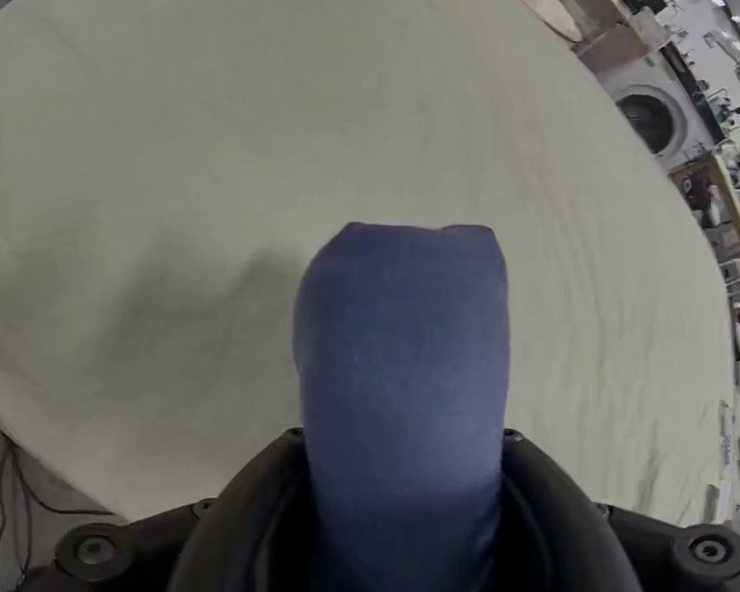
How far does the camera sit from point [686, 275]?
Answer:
Roughly 70.9 cm
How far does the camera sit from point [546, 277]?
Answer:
Roughly 37.1 cm
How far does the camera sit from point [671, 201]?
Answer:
Roughly 79.9 cm
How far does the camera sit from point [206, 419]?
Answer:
Roughly 19.1 cm
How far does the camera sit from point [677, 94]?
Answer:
Roughly 92.8 cm
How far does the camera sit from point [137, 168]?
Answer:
Roughly 18.9 cm
